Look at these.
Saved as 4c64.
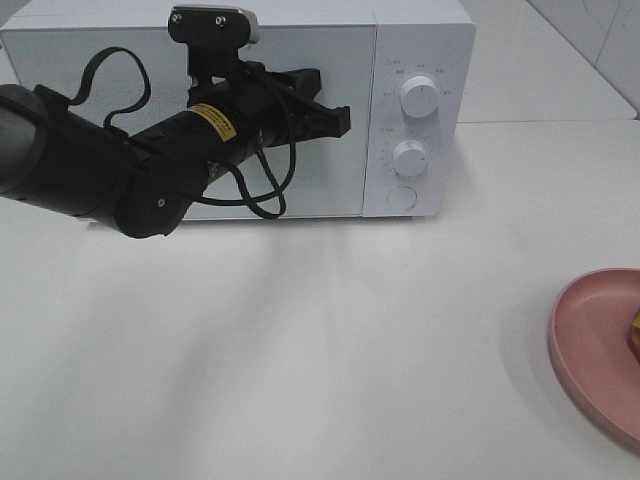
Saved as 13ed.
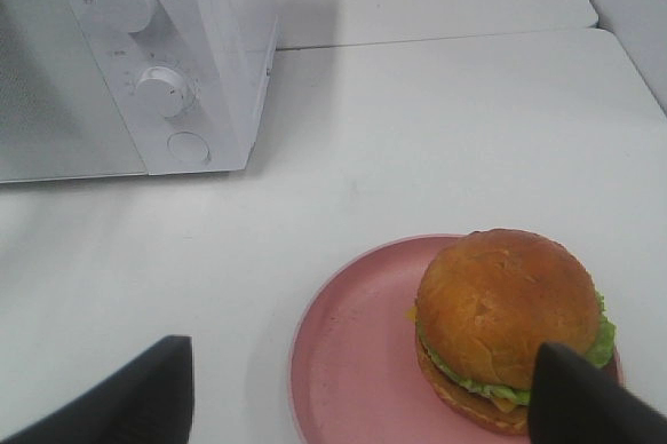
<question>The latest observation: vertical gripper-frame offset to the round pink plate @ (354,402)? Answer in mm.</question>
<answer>165 mm down</answer>
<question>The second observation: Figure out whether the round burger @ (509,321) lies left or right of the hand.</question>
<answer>Right</answer>
